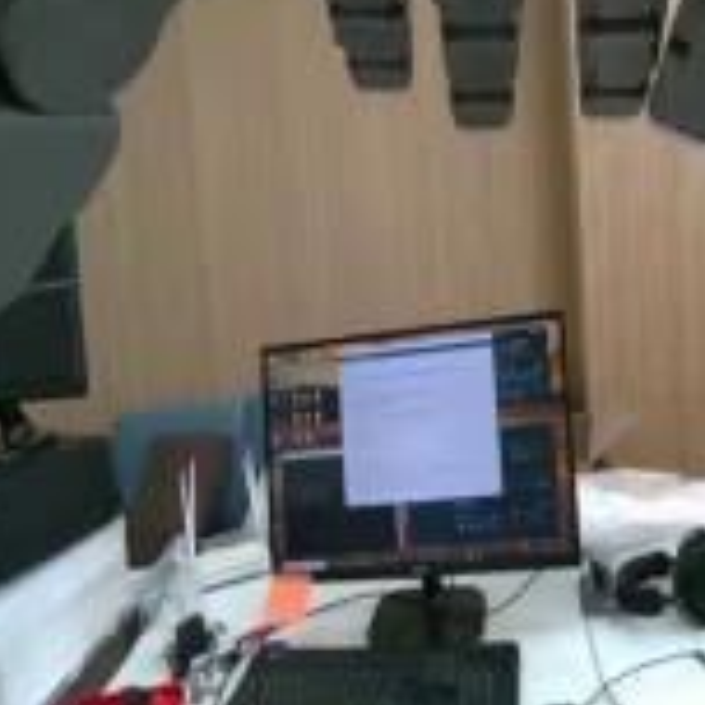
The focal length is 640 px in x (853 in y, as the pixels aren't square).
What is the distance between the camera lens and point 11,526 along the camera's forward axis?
117.2 cm

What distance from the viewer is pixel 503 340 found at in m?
1.051

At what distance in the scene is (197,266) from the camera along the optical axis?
2.735 m

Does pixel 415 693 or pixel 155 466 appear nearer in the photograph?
pixel 415 693

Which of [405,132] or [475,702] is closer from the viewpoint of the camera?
[475,702]

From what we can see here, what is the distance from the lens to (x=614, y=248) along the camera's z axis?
2.343m

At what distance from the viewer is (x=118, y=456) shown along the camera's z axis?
2747mm

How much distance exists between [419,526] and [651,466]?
1.697 meters

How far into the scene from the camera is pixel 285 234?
2.684 meters

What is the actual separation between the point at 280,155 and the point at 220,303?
1.742ft

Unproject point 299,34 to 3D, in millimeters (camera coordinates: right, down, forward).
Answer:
(-213, -977, 2607)

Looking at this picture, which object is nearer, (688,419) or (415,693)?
(415,693)

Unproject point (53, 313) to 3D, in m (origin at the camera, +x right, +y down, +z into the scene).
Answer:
(-0.540, -0.055, 1.218)

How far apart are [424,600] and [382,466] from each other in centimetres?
21.3

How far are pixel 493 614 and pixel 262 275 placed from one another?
1.821m

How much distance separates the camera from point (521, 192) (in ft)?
8.418

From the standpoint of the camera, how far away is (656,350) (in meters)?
2.361
